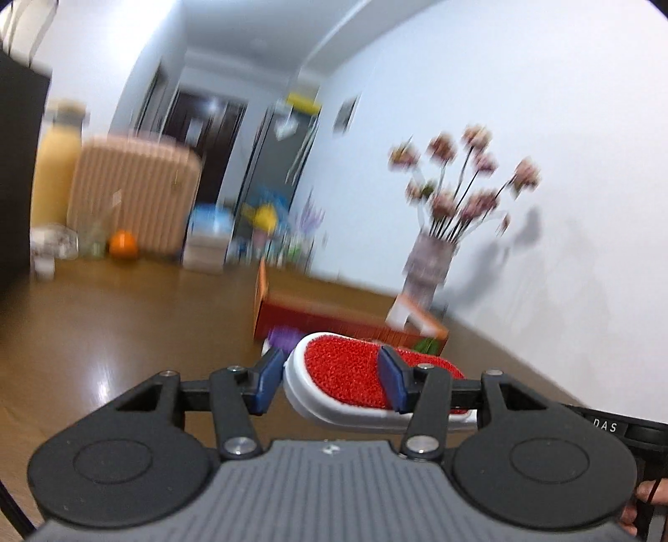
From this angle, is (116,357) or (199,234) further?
(199,234)

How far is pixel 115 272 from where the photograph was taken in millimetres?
471

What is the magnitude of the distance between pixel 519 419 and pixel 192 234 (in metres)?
0.671

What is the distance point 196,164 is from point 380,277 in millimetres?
1083

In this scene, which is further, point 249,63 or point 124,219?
point 249,63

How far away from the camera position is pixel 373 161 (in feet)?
5.938

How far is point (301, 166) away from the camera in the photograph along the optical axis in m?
3.183

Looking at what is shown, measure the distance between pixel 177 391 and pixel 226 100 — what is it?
514.0 cm

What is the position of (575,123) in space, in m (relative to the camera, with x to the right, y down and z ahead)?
(0.735, -0.470, 0.640)

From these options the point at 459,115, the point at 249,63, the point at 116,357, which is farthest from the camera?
the point at 249,63

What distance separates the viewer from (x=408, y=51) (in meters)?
1.641

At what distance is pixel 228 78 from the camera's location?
3.940 metres

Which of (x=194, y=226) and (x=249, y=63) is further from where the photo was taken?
(x=249, y=63)

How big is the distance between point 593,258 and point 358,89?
7.672ft

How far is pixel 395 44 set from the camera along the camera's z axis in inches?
71.72

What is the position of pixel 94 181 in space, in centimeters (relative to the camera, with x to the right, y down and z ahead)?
(-50.5, -20.4, 49.1)

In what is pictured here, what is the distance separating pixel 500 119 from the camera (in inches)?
36.78

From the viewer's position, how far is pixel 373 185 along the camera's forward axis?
68.81 inches

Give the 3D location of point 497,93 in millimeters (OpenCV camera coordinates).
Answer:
(650, -734, 947)

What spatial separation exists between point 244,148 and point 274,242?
2748mm

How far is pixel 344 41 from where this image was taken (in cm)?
235.4

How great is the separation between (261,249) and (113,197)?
7.566 feet

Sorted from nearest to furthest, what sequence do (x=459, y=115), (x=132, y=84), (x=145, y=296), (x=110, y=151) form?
1. (x=145, y=296)
2. (x=110, y=151)
3. (x=459, y=115)
4. (x=132, y=84)
